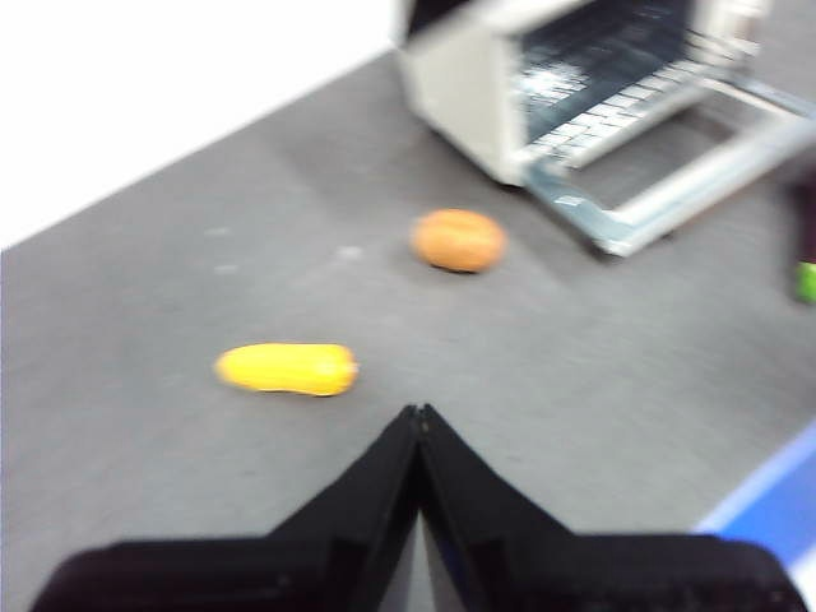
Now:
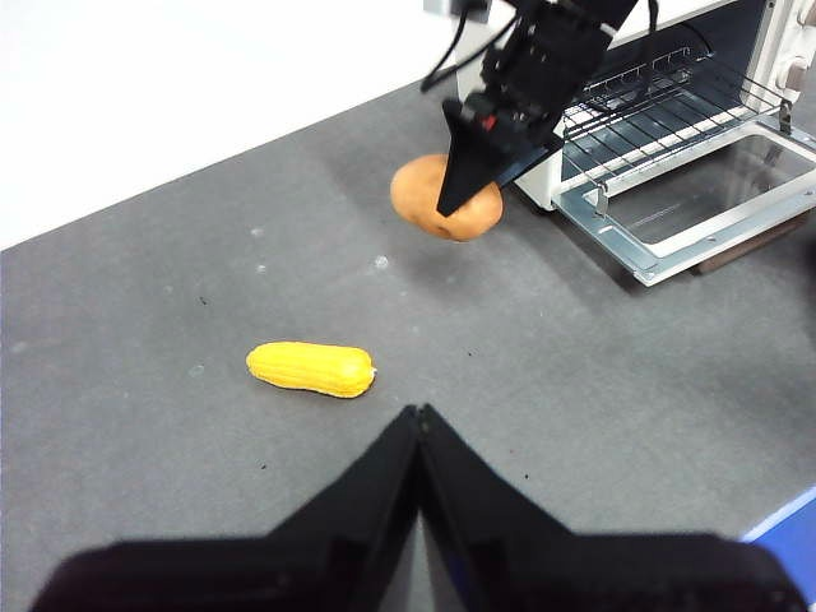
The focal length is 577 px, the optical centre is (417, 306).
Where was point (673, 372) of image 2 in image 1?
[652, 341]
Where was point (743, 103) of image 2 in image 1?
[698, 59]
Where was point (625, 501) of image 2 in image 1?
[613, 475]
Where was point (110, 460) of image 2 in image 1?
[88, 482]
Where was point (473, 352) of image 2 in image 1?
[451, 338]
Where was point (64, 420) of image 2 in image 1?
[37, 444]
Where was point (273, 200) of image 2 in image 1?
[234, 198]
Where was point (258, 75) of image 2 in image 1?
[205, 68]
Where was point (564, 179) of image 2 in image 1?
[529, 152]
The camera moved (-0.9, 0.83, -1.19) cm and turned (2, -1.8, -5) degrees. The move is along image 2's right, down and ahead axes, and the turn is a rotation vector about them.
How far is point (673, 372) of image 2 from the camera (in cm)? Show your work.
Same point in image 1: (652, 341)
Lens distortion: small
Without the rotation = (652, 341) rotated by (-2, 1.8, 5) degrees = (669, 383)
Shift in y = 383 - 372 = 11 px
Pixels from centre = 383 - 306 = 77 px
Depth = (focal length * move down - pixels from centre * move ahead) / shift = (577 * 0.83 - 77 * (-1.19)) / 11 = (478.91 - (-91.63)) / 11 = 570.54 / 11 = 51.9 cm
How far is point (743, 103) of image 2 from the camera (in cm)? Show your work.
Same point in image 1: (698, 59)
Lens distortion: small
Without the rotation = (698, 59) rotated by (-2, 1.8, 5) degrees = (737, 105)
Shift in x = 737 - 743 = -6 px, too small to triangulate
Depth by eye ≈ 69.0 cm
